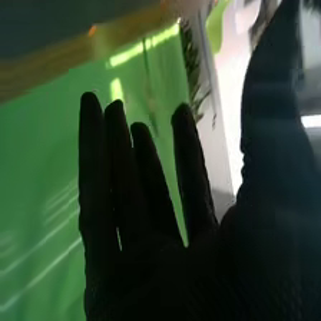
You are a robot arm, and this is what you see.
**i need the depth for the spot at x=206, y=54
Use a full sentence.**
The range from the camera to the spot at x=206, y=54 is 2877mm.

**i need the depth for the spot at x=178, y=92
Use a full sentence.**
The range from the camera to the spot at x=178, y=92 is 1424mm.

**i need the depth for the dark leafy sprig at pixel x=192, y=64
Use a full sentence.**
The range from the camera to the dark leafy sprig at pixel x=192, y=64 is 2931mm.

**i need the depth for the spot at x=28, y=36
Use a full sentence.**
The range from the camera to the spot at x=28, y=36 is 222mm.

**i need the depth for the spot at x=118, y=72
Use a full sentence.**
The range from the camera to the spot at x=118, y=72 is 1096mm.

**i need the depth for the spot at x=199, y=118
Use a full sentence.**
The range from the camera to the spot at x=199, y=118 is 3207mm.

